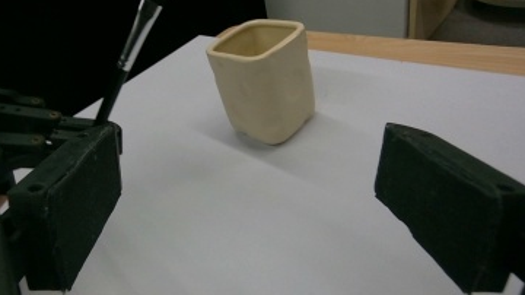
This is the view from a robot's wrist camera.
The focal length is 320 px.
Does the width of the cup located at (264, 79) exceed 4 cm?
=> yep
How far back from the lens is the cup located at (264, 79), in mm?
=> 284 mm
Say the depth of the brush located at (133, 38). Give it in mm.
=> 163 mm
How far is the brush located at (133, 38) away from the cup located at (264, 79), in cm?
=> 14.8 cm
